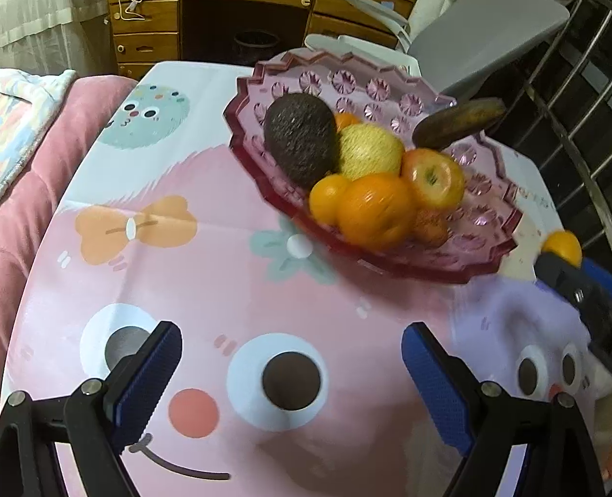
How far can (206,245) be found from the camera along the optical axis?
0.734ft

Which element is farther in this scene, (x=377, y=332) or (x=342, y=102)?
(x=342, y=102)

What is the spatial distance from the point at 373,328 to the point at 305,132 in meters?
0.152

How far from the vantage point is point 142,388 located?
7.5cm

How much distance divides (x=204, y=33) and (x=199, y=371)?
145.5 centimetres

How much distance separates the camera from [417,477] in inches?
6.66

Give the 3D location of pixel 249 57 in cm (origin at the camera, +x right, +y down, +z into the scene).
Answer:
(-27.0, -95.6, 125.9)

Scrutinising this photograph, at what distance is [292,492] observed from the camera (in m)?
0.152

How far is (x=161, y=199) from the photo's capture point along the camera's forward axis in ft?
0.766

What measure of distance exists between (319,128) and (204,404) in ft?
0.668

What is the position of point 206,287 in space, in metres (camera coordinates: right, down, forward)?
(-0.072, 0.028, 0.208)

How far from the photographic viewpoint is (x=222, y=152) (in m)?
0.271

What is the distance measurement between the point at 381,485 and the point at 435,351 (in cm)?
15.5

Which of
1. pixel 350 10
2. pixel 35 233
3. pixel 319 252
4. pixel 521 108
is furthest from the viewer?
pixel 350 10

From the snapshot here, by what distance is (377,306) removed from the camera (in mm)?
231

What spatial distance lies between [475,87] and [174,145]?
0.566m

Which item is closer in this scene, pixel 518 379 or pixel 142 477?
pixel 142 477

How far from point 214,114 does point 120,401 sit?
1.002 feet

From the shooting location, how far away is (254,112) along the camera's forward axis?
0.229 meters

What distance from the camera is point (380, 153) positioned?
0.213 metres

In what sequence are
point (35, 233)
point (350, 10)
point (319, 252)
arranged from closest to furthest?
point (319, 252) → point (35, 233) → point (350, 10)

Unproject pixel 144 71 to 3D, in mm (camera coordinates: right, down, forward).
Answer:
(-711, -795, 1028)

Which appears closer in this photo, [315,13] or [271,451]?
[271,451]
